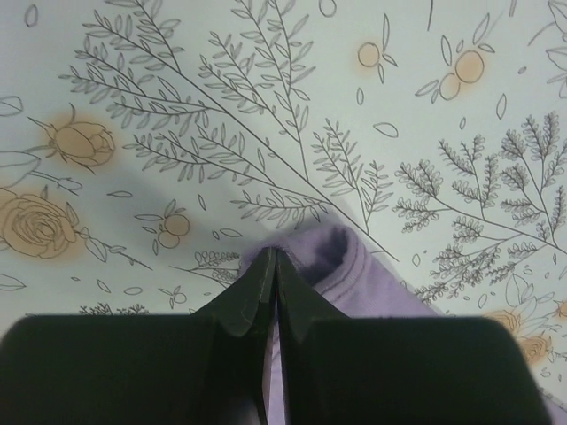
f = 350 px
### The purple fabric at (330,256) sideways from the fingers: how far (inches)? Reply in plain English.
1.0 in right or so.

